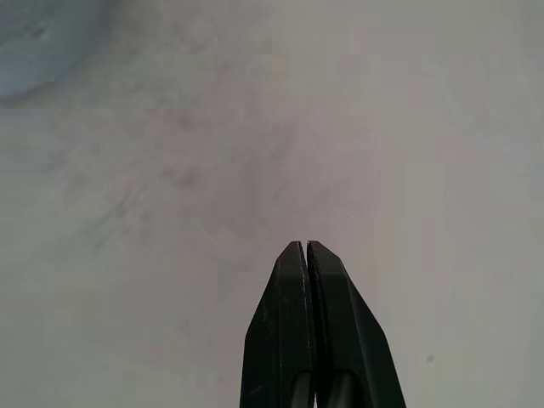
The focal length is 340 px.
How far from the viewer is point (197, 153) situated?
149 mm

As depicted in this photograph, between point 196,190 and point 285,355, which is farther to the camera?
point 196,190

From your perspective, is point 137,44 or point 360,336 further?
point 137,44

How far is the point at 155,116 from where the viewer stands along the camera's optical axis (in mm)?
143

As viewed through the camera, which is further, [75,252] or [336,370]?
[75,252]

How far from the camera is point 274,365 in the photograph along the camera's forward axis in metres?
0.062

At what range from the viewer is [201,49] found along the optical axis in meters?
0.156

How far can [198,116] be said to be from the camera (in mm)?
151

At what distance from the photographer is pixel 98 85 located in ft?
0.441

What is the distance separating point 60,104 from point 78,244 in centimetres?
5.5

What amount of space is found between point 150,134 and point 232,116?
0.128ft

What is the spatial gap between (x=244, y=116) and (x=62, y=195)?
0.277ft

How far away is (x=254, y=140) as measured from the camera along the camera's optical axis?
0.161 metres

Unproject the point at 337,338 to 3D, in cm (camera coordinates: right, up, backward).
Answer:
(1.4, -2.7, -6.6)

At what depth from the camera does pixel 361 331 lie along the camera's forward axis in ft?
0.224

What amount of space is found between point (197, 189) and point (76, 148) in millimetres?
50

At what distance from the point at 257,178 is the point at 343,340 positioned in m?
0.102

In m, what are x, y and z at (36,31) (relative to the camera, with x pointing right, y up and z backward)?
(-0.087, 0.064, -0.124)

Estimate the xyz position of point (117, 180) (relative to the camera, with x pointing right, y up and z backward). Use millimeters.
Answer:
(-61, 9, -135)

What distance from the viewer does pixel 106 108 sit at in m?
0.135

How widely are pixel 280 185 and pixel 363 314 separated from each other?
96 mm
